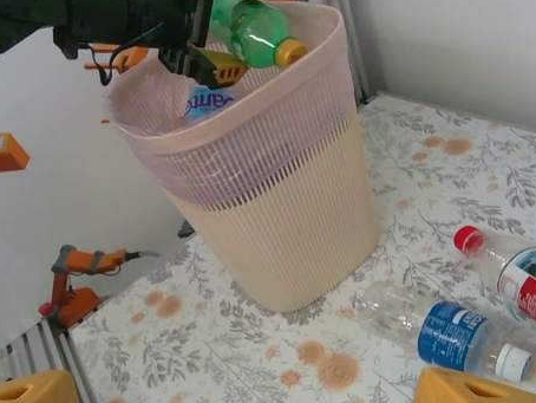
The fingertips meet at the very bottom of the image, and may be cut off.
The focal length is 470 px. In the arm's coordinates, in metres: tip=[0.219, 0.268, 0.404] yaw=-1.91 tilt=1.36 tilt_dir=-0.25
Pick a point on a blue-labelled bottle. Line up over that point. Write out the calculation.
Blue-labelled bottle: at (449, 333)
Where the gripper would land: below the image
Offset right in the image ≈ 0.080 m
Offset up in the image ≈ 0.219 m
Image right, in the arm's axes = (cos(yaw), sin(yaw)) = (cos(-1.91), sin(-1.91)) = (-0.333, -0.943)
Image up, in the arm's axes = (-sin(yaw), cos(yaw)) = (0.943, -0.333)
Move = offset right × image right + offset up × image up = 0.080 × (-0.333, -0.943) + 0.219 × (0.943, -0.333) = (0.180, -0.148) m
Target = tip + move = (0.219, 0.268) + (0.180, -0.148) = (0.399, 0.120) m
Length of the move = √(0.180² + (-0.148)²) = 0.233 m
Lined up already (within 0.02 m)? 0.233 ≥ 0.02, so no
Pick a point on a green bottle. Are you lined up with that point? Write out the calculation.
Green bottle: at (248, 26)
Where the gripper would land: below the image
Offset right in the image ≈ -0.017 m
Offset up in the image ≈ 0.440 m
Image right, in the arm's axes = (cos(yaw), sin(yaw)) = (cos(-1.91), sin(-1.91)) = (-0.333, -0.943)
Image up, in the arm's axes = (-sin(yaw), cos(yaw)) = (0.943, -0.333)
Move = offset right × image right + offset up × image up = -0.017 × (-0.333, -0.943) + 0.440 × (0.943, -0.333) = (0.421, -0.130) m
Target = tip + move = (0.219, 0.268) + (0.421, -0.130) = (0.640, 0.138) m
Length of the move = √(0.421² + (-0.130)²) = 0.441 m
Lined up (within 0.02 m)? 0.441 ≥ 0.02, so no
